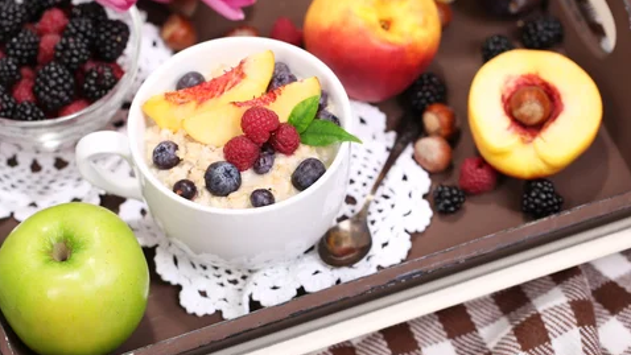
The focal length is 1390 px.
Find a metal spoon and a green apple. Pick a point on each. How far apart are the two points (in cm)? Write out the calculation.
Metal spoon: at (357, 226), depth ≈ 71.4 cm
Green apple: at (71, 281), depth ≈ 65.5 cm
Gap in the image plane ≈ 14.0 cm
Depth gap = 71.4 − 65.5 = 5.9 cm
Total distance = √(gap in the image plane² + depth gap²) = √(14.0² + 5.9²) = 15.2 cm
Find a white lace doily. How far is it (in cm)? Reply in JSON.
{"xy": [308, 268], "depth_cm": 70.9}
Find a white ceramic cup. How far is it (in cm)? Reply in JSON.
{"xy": [214, 222], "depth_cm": 66.1}
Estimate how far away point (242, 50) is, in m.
0.717
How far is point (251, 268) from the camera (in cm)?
70.9
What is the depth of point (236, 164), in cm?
66.4
